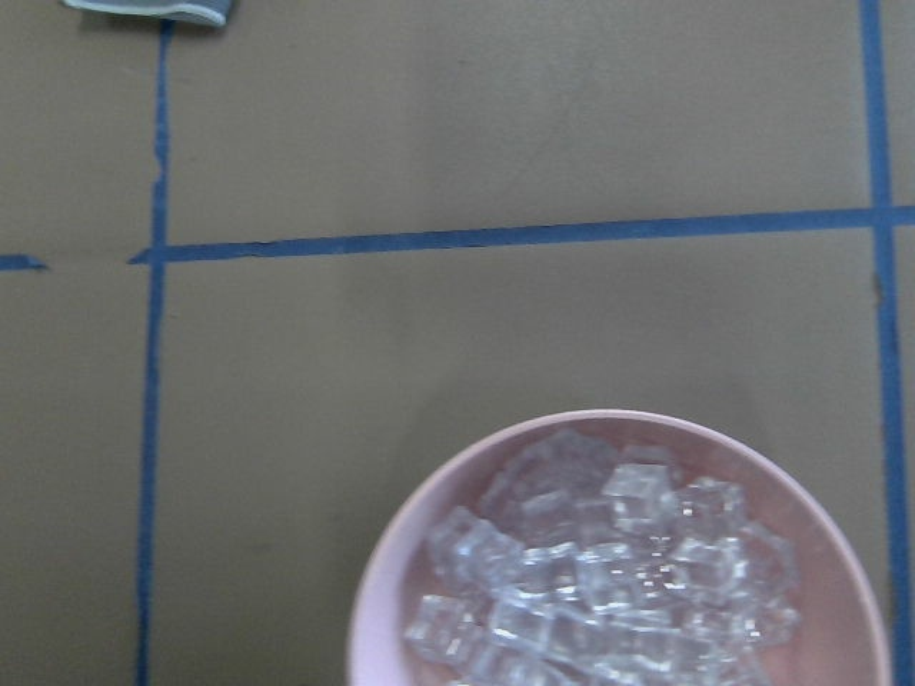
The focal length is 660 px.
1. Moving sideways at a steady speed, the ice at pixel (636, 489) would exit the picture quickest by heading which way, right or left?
Right.
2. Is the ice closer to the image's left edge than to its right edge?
No.
